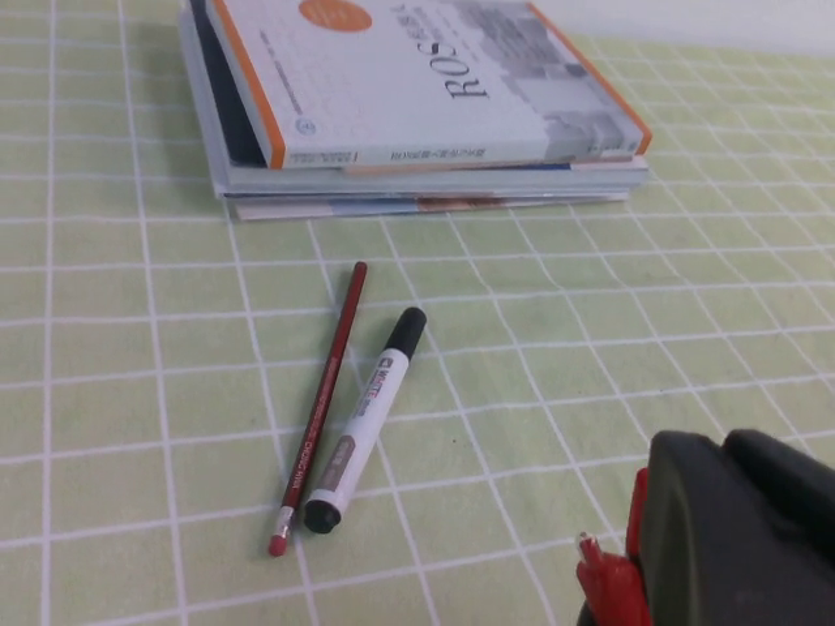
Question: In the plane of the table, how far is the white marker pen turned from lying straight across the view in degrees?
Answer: 73°

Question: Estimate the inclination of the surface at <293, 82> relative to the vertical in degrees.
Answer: 89°

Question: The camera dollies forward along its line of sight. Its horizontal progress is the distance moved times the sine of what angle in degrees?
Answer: 48°

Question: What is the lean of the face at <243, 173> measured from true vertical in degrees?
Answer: 9°

